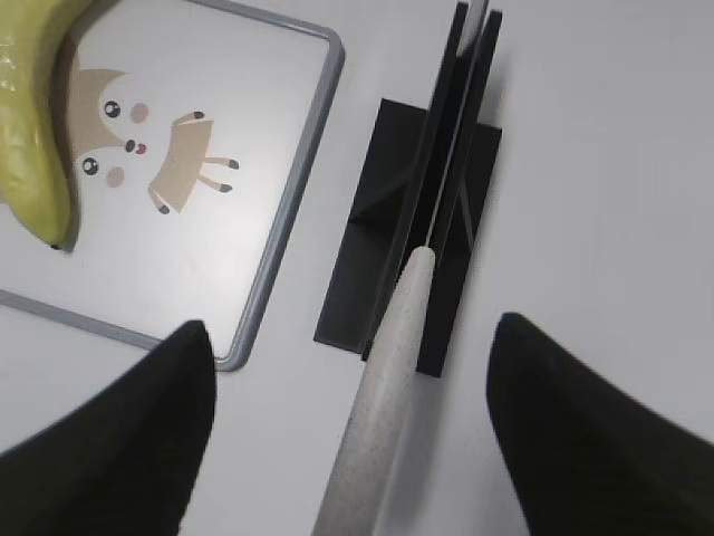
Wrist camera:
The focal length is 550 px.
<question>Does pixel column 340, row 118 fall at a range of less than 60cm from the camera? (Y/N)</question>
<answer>Y</answer>
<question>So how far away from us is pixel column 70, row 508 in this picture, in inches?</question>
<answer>2.4</answer>
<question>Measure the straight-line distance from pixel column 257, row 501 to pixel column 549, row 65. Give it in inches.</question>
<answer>12.7</answer>
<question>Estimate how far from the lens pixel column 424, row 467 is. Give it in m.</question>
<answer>0.325</answer>
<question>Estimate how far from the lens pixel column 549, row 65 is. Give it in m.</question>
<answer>0.353</answer>
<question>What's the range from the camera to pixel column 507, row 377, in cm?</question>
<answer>11.0</answer>
